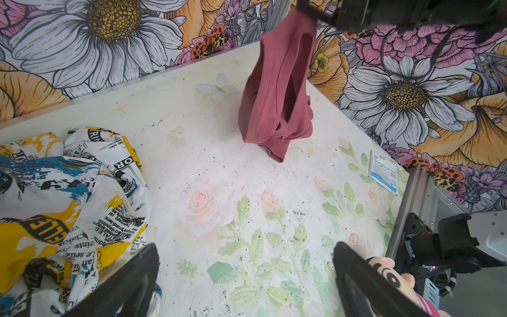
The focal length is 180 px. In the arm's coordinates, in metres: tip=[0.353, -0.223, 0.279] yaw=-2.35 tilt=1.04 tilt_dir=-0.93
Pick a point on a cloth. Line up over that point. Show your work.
Cloth: at (275, 116)
Spot straight below the gripper: (207, 267)
Gap right in the image ≈ 0.082 m
Gap up in the image ≈ 0.210 m
Image right, in the arm's axes = (cos(yaw), sin(yaw)) = (cos(-2.35), sin(-2.35)) = (-0.703, -0.711)
Image up, in the arm's axes = (-sin(yaw), cos(yaw)) = (0.711, -0.703)
Move = gap right · image right + gap up · image up = 0.082 · (-0.703, -0.711) + 0.210 · (0.711, -0.703) = (0.092, -0.206) m
Goal = tip + move = (0.353, -0.223) + (0.092, -0.206) = (0.445, -0.429) m
Length of the move = √(0.092² + (-0.206)²) = 0.226 m
Lined up to begin with (within 0.02 m)? 0.226 ≥ 0.02, so no
